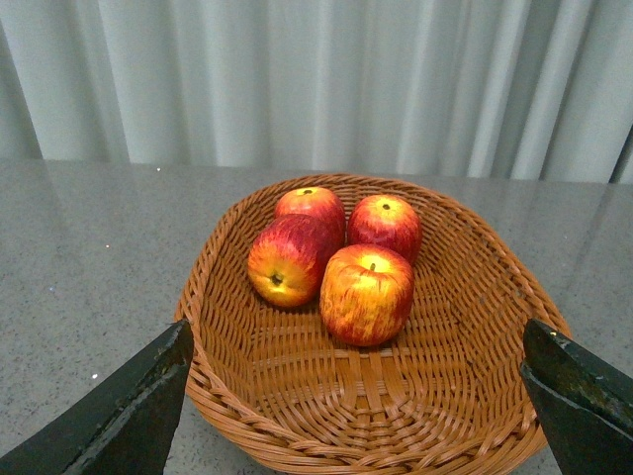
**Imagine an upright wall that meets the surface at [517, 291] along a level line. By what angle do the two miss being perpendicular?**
59°

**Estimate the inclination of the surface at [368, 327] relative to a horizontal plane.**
88°

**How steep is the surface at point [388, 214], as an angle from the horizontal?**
19°

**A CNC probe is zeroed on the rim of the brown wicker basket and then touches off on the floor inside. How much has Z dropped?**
5.5 cm

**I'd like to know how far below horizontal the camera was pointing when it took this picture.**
29°

